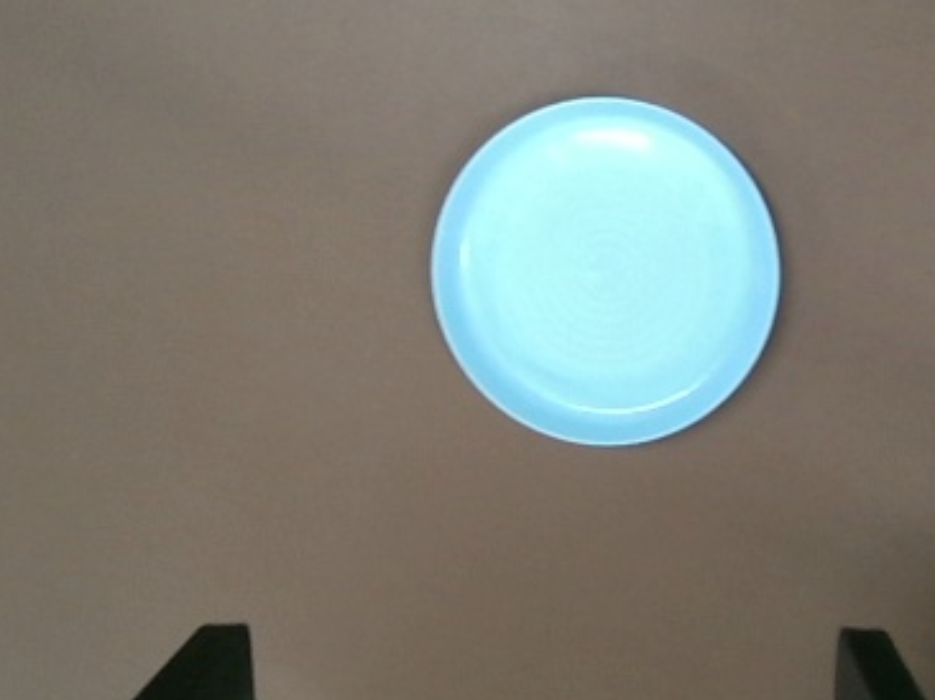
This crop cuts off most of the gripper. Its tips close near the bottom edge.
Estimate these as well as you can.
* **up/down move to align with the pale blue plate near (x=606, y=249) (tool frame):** 6.2 cm up
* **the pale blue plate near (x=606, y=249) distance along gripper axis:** 37.9 cm
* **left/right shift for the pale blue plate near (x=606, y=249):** 1.0 cm right
